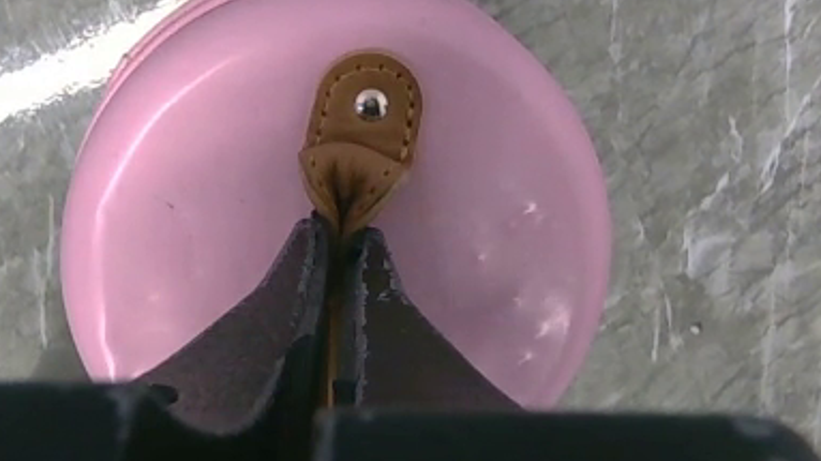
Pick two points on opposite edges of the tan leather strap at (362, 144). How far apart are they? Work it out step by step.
Physical span ≈ 1.9 cm
Endpoints: (308, 132), (414, 157)
Span in the image = √((414 − 308)² + (157 − 132)²) = 109 px
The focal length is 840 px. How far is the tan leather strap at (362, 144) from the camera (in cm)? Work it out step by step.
Distance = focal length × physical span / span in the image = 840 × 1.9 / 109 = 14.6 cm
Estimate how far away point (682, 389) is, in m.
0.370
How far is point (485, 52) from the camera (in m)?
0.156
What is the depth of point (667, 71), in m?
0.346
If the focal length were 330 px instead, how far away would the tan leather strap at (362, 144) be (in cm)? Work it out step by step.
Distance = focal length × physical span / span in the image = 330 × 1.9 / 109 = 5.8 cm
